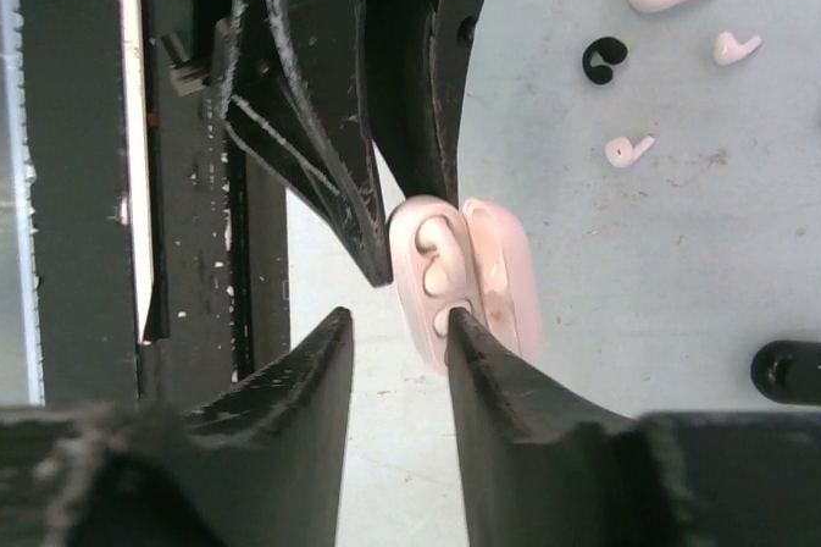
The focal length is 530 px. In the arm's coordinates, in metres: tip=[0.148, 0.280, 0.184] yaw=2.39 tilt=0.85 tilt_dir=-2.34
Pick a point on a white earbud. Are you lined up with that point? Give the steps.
White earbud: at (623, 153)
Going straight down, the gripper lands at: (397, 305)
Gap right in the image ≈ 0.135 m
Gap up in the image ≈ 0.070 m
Image right, in the arm's axes = (cos(yaw), sin(yaw)) = (cos(2.39), sin(2.39)) = (-0.731, 0.683)
Image up, in the arm's axes = (-sin(yaw), cos(yaw)) = (-0.683, -0.731)
Move = gap right × image right + gap up × image up = 0.135 × (-0.731, 0.683) + 0.070 × (-0.683, -0.731) = (-0.146, 0.041) m
Target = tip + move = (0.148, 0.280) + (-0.146, 0.041) = (0.002, 0.321) m
Distance to move = √((-0.146)² + 0.041²) = 0.152 m
Lined up (within 0.02 m)? 0.152 ≥ 0.02, so no
